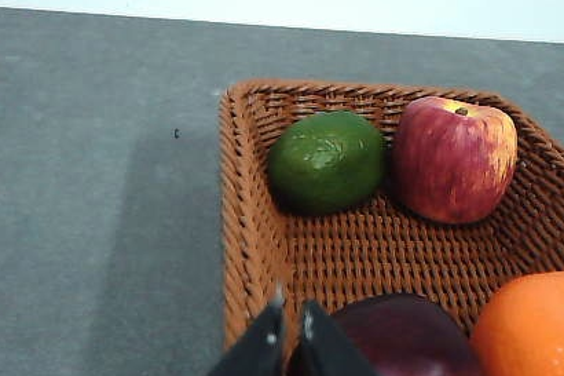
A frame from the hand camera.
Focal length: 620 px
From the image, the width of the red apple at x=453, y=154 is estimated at 68 mm.
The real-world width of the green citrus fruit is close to 69 mm.
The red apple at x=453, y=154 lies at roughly 340 mm from the camera.
